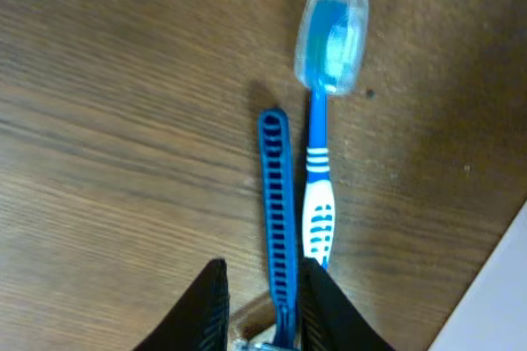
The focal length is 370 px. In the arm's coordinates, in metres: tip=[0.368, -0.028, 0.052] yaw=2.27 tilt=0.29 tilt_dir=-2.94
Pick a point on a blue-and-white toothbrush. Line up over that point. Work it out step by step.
Blue-and-white toothbrush: pixel (317, 187)
Where the gripper would land: (244, 197)
Offset right in the picture ≈ 0.029 m
Offset up in the picture ≈ 0.005 m
Picture right, in the arm's axes = (cos(yaw), sin(yaw)) = (cos(2.27), sin(2.27)) = (-0.644, 0.765)
Picture up, in the arm's axes = (-sin(yaw), cos(yaw)) = (-0.765, -0.644)
Move = offset right × picture right + offset up × picture up = 0.029 × (-0.644, 0.765) + 0.005 × (-0.765, -0.644) = (-0.023, 0.019) m
Target = tip + move = (0.368, -0.028) + (-0.023, 0.019) = (0.345, -0.009) m
Distance to move = √((-0.023)² + 0.019²) = 0.030 m
Lined up before moving (within 0.02 m)? 0.030 ≥ 0.02, so no
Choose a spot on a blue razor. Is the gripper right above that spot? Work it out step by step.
Blue razor: pixel (274, 197)
Where the gripper would land: (244, 197)
Offset right in the picture ≈ 0.012 m
Offset up in the picture ≈ 0.002 m
Picture right, in the arm's axes = (cos(yaw), sin(yaw)) = (cos(2.27), sin(2.27)) = (-0.644, 0.765)
Picture up, in the arm's axes = (-sin(yaw), cos(yaw)) = (-0.765, -0.644)
Move = offset right × picture right + offset up × picture up = 0.012 × (-0.644, 0.765) + 0.002 × (-0.765, -0.644) = (-0.009, 0.008) m
Target = tip + move = (0.368, -0.028) + (-0.009, 0.008) = (0.359, -0.020) m
Distance to move = √((-0.009)² + 0.008²) = 0.012 m
Lined up (within 0.02 m)? 0.012 < 0.02, so yes
